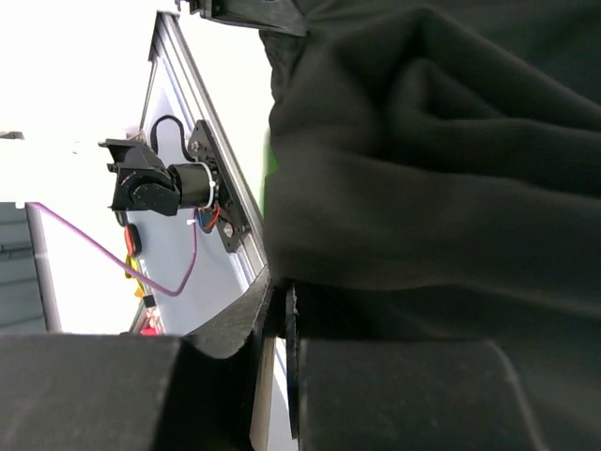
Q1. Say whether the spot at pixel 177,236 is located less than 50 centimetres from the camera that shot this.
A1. No

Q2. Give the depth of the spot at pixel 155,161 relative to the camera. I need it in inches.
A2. 18.1 inches

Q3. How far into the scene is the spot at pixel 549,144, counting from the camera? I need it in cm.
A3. 16.7 centimetres

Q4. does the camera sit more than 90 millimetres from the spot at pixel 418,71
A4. Yes

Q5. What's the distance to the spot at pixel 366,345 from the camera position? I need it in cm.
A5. 3.7 centimetres

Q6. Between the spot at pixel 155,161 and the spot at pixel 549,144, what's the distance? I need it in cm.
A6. 41.9 centimetres

